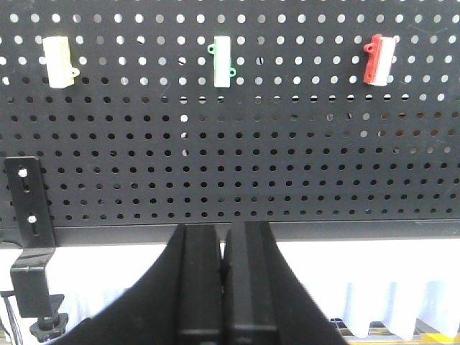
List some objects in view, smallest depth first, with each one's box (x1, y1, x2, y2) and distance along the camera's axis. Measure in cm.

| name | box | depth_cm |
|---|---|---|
| yellow plastic clip | [42, 36, 80, 88] | 27.3 |
| red plastic clip | [364, 34, 400, 86] | 27.6 |
| black perforated metal panel | [0, 0, 460, 226] | 30.0 |
| black metal bracket | [5, 157, 67, 341] | 31.9 |

